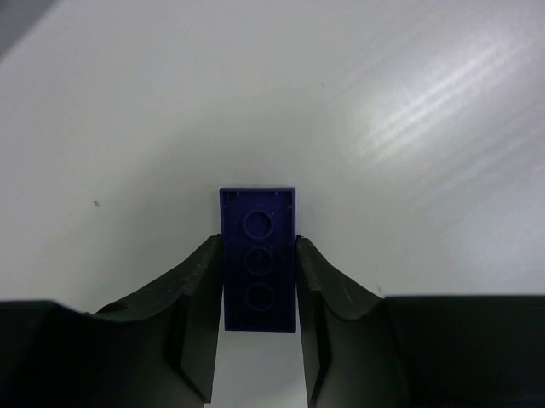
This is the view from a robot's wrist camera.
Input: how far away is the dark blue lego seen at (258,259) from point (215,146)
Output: 5.3 cm
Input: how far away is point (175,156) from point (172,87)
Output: 3.0 cm
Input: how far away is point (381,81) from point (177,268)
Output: 10.8 cm
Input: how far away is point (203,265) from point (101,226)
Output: 7.9 cm
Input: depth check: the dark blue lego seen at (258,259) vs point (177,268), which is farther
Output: The dark blue lego seen at (258,259)
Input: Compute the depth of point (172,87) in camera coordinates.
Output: 14.7 cm
